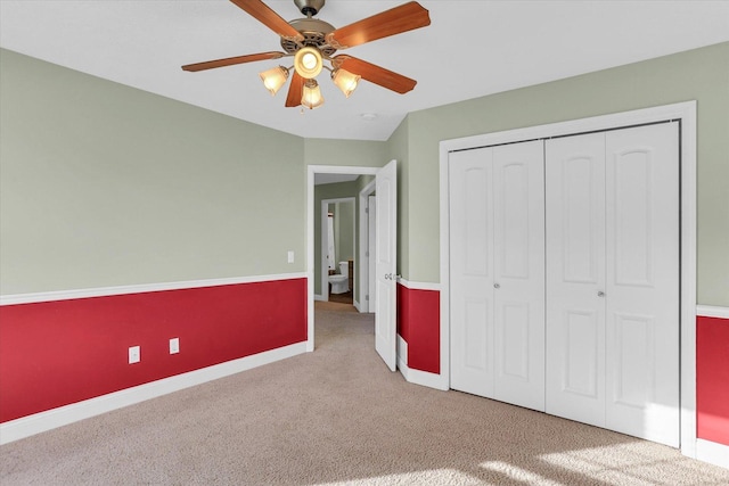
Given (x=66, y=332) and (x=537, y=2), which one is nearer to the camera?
(x=537, y=2)

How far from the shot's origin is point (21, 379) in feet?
7.95

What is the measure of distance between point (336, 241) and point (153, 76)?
23.6ft

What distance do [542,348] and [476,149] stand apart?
161 centimetres

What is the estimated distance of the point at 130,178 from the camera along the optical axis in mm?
2922

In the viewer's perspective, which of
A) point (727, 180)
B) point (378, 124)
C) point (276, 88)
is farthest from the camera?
point (378, 124)

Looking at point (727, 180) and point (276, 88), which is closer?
point (276, 88)

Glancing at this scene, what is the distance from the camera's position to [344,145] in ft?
13.9

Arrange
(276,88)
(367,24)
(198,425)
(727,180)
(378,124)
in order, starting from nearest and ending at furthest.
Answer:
(367,24) → (276,88) → (727,180) → (198,425) → (378,124)

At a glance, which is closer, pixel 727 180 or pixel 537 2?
pixel 537 2

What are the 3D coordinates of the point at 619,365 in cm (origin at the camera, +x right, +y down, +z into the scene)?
(169, 82, 253)

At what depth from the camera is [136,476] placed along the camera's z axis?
2053 millimetres

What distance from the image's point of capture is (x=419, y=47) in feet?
7.40

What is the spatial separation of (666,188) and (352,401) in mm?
2605

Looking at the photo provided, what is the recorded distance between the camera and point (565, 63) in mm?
2469

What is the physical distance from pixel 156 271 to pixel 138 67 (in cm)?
152

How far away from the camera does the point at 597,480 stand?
203 centimetres

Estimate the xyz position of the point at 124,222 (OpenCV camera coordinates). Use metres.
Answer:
(-1.83, -0.16, 2.89)

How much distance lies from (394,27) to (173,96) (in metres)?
2.36

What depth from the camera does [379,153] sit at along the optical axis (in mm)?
4320

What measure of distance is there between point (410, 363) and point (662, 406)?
1.76 m

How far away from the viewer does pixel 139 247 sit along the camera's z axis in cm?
298

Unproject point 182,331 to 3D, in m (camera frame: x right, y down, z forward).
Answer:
(-1.55, 0.76, 3.24)
